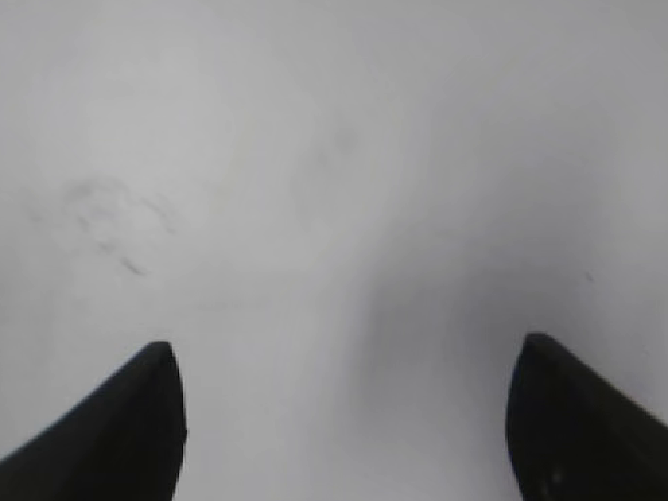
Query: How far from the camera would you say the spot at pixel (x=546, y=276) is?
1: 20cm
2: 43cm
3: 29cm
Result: 3
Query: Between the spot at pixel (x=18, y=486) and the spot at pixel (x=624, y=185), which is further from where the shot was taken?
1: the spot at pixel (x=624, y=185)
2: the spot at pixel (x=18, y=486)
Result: 1
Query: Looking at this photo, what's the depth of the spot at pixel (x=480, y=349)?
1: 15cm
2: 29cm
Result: 2
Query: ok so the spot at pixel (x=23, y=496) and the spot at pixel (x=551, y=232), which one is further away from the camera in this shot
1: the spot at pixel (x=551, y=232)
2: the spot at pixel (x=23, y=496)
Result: 1
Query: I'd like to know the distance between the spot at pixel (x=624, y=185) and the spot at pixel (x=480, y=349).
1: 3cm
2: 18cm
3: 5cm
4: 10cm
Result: 4
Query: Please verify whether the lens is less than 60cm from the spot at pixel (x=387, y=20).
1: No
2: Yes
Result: 2
